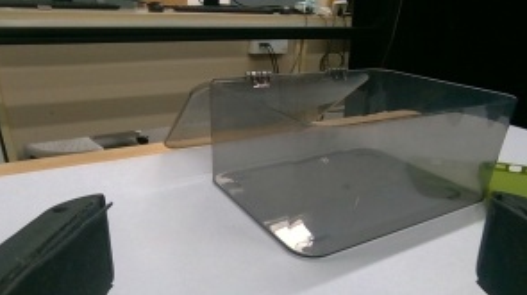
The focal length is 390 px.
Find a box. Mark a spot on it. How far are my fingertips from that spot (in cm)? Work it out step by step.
Where the fingertips would meet: at (288, 206), depth ≈ 11.2 cm
Box: at (356, 152), depth ≈ 24.7 cm
Forward = object depth − fingertip depth = 24.7 − 11.2 = 13.5 cm
Right of the fingertips ≈ 5.6 cm
Down from the fingertips ≈ -2.6 cm
Straight-line distance = √(forward² + right² + down²) = √(13.5² + 5.6² + (-2.6)²) = 14.8 cm
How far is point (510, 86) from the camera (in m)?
1.32
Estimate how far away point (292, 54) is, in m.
1.67
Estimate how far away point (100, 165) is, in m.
0.41
